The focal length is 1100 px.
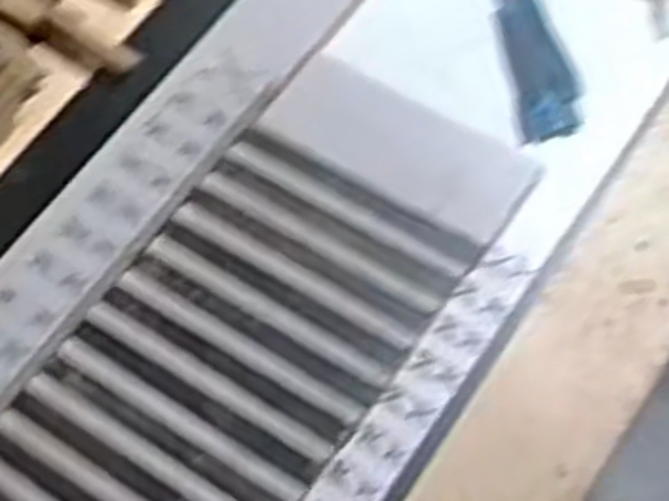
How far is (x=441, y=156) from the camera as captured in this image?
77.1cm

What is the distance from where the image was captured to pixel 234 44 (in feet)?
2.649

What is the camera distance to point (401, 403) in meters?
0.701

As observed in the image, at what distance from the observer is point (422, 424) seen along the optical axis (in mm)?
698

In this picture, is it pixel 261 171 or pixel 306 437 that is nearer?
pixel 306 437

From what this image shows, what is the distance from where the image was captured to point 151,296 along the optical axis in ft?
2.371

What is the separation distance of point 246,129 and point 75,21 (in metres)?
0.189

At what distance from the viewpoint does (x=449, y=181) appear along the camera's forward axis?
760mm

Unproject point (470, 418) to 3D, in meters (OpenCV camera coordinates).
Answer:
(0.085, 0.106, 0.697)

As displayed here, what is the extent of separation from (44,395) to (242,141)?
0.775 ft

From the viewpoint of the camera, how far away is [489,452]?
0.692 metres

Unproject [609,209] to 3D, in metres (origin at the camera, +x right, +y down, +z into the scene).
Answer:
(0.192, -0.027, 0.810)

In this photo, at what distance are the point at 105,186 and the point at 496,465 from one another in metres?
0.316

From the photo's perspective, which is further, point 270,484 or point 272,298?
point 272,298

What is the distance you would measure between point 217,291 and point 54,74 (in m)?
0.251

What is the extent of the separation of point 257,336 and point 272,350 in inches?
0.52

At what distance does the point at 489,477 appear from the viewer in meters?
0.688

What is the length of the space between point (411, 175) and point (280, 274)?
0.113m

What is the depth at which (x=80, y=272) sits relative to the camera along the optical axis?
0.698 metres

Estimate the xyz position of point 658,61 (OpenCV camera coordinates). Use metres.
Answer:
(0.236, -0.136, 0.858)
